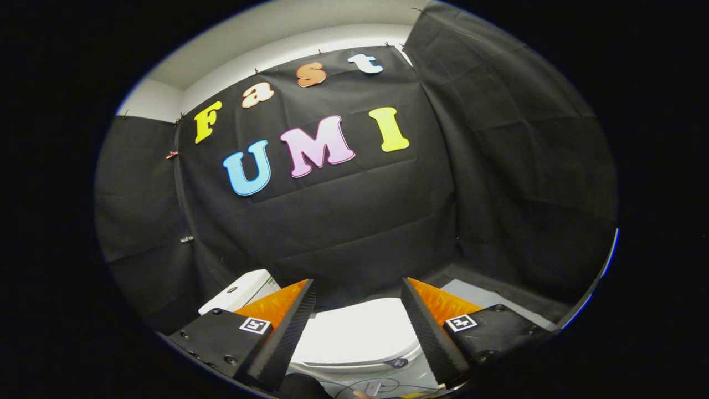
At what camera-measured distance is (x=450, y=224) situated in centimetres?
101.9

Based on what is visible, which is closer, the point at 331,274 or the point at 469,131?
the point at 469,131

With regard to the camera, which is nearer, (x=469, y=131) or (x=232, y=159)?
(x=469, y=131)

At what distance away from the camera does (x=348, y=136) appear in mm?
928

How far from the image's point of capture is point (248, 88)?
94.3 centimetres

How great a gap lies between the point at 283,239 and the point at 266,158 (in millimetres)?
550

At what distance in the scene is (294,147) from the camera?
92.9 cm

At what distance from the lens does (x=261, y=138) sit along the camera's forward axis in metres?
0.936

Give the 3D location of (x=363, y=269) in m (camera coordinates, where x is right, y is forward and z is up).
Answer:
(0.019, 0.987, -0.408)

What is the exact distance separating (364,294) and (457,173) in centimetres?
100.1

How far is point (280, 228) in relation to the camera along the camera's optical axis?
93.3cm

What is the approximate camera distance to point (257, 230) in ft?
3.039

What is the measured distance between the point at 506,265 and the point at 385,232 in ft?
2.475

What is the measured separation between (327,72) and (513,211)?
4.994ft

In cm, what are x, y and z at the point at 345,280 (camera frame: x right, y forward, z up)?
(-8.5, 99.1, -49.4)

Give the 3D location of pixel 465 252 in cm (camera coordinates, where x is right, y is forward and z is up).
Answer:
(68.3, 100.5, -33.8)

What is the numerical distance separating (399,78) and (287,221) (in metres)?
1.263

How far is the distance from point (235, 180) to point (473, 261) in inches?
62.78

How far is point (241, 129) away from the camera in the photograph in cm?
93.5

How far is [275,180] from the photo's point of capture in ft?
3.032
